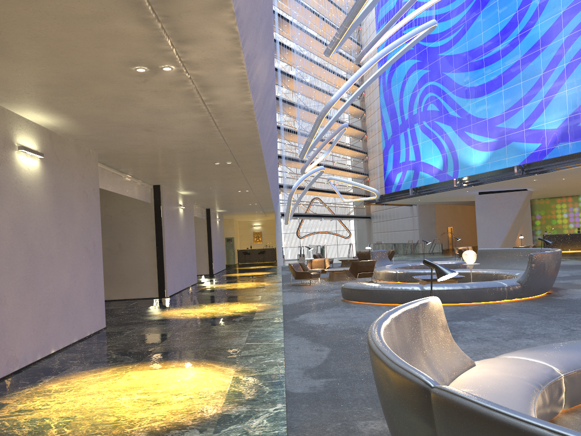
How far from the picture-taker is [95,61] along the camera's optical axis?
5.14m

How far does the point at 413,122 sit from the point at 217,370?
33936 mm

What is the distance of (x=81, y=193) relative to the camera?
354 inches

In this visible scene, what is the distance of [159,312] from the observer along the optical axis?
38.9 ft

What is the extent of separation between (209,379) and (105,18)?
12.5 feet

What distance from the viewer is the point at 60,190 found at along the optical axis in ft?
26.7

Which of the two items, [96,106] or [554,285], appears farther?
[554,285]

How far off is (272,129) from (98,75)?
18.6 ft

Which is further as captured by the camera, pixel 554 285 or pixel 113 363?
pixel 554 285

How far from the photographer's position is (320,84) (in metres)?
51.4

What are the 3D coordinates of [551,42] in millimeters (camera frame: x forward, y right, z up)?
(24940, 12959, 9562)

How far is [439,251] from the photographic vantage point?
40252mm

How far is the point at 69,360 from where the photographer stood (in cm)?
706

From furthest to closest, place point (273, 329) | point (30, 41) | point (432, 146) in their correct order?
point (432, 146), point (273, 329), point (30, 41)

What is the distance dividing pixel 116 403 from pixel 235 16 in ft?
12.5

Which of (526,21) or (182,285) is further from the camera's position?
(526,21)

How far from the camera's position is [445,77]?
1305 inches

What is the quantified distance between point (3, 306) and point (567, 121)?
25.5 metres

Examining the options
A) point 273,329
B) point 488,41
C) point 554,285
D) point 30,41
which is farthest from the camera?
point 488,41

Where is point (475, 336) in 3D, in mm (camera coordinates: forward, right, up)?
(7198, 2644, -1455)

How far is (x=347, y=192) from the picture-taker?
55201mm

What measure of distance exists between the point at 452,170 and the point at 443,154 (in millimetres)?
1415

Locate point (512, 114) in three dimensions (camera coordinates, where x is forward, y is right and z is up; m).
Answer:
(27.63, 12.20, 6.63)
